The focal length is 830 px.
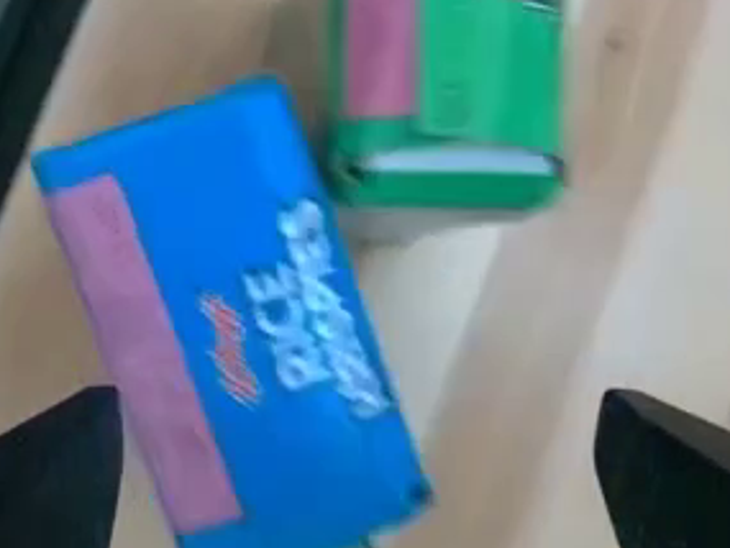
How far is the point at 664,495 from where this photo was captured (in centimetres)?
9.3

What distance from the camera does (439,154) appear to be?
12.9 cm

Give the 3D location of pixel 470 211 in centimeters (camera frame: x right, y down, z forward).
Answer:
(1.7, -1.0, 13.9)

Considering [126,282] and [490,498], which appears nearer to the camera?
[126,282]

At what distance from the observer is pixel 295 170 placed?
0.127m

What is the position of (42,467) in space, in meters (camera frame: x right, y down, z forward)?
(-0.031, 0.019, 0.077)

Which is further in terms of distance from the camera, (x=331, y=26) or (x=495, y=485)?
(x=495, y=485)

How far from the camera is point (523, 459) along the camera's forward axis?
25.7 centimetres

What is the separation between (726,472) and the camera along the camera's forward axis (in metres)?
0.083

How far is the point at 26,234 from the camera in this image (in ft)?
0.762

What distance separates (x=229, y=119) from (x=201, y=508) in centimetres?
5.9

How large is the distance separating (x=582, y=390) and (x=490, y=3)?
16.2cm

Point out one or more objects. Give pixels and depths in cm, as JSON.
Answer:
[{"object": "green box", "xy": [449, 1], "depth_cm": 12.7}, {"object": "flat blue box", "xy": [226, 370], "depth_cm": 12.3}]

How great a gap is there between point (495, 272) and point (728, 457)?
173 mm

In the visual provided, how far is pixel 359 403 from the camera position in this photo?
0.416 ft

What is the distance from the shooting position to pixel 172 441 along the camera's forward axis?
12.2 cm

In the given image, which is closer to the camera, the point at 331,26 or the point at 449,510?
the point at 331,26

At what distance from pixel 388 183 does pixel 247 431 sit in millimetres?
44
